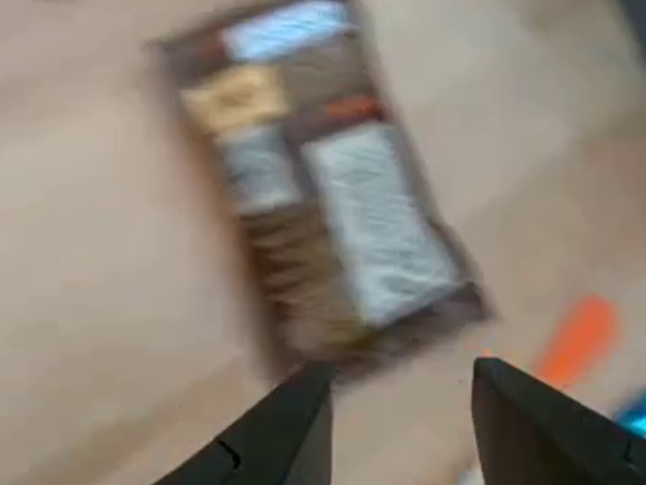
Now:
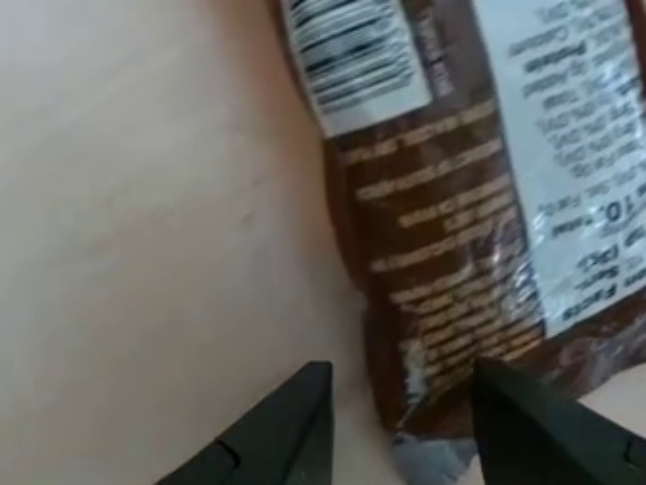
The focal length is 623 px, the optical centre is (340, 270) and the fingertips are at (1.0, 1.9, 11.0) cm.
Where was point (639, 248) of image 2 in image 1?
[423, 278]
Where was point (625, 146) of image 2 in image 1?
[408, 222]
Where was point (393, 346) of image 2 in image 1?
[281, 322]
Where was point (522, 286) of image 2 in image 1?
[352, 297]
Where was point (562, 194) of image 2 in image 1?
[372, 247]
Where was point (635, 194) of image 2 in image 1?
[417, 248]
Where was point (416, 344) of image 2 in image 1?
[292, 320]
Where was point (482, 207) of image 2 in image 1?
[323, 252]
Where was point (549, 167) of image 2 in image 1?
[362, 232]
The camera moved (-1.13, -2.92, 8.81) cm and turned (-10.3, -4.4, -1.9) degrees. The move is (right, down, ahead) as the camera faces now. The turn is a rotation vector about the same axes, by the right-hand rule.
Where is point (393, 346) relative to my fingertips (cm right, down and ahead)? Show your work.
Match in image 1: (281, 322)
Lens distortion: small
With the camera's turn undone = (281, 322) rotated by (10.3, 4.4, 1.9) degrees = (329, 208)
Parallax in y = 208 - 346 = -138 px
Pixels from centre = 208 - 270 = -62 px
Depth = (focal length * move down - pixels from centre * move ahead) / parallax = (623 * (-2.92) - (-62) * 8.81) / (-138) = (-1819.16 - (-546.22)) / (-138) = -1272.94 / (-138) = 9.2 cm
Right of the camera = (x - centre x) * depth / focal length = (393 - 340) * 9.2 / 623 = 0.8 cm
Down from the camera = (y - centre y) * depth / focal length = (346 - 270) * 9.2 / 623 = 1.1 cm
From the fingertips = (right, down, depth) - fingertips = (0.8, 1.1, 9.2) - (1.0, 1.9, 11.0) = (-0.2, -0.8, -1.8) cm
Would closing now pinch that exact spot? maybe
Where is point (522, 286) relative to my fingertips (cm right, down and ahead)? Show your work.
Match in image 1: (352, 297)
Lens distortion: small
With the camera's turn undone = (352, 297) rotated by (10.3, 4.4, 1.9) degrees = (401, 185)
Parallax in x = 401 - 522 = -121 px
Pixels from centre = 401 - 340 = 61 px
Depth = (focal length * move right - pixels from centre * move ahead) / parallax = (623 * (-1.13) - 61 * 8.81) / (-121) = (-703.99 - 537.41) / (-121) = -1241.4 / (-121) = 10.3 cm
Right of the camera = (x - centre x) * depth / focal length = (522 - 340) * 10.3 / 623 = 3.0 cm
Down from the camera = (y - centre y) * depth / focal length = (286 - 270) * 10.3 / 623 = 0.3 cm
From the fingertips = (right, down, depth) - fingertips = (3.0, 0.3, 10.3) - (1.0, 1.9, 11.0) = (2.0, -1.6, -0.7) cm
Would closing now pinch that exact spot? maybe
